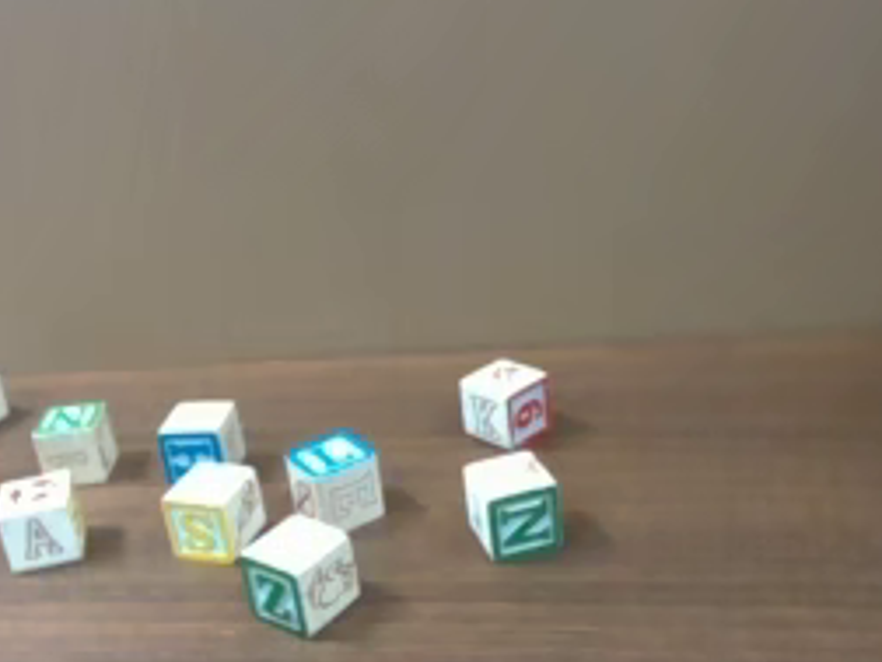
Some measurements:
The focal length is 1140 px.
To fit around the pale wooden cube at (215, 509), the fingers should spread 4.1 centimetres.
The range from the camera to the green-faced cube at (334, 460) is 47.6 centimetres.
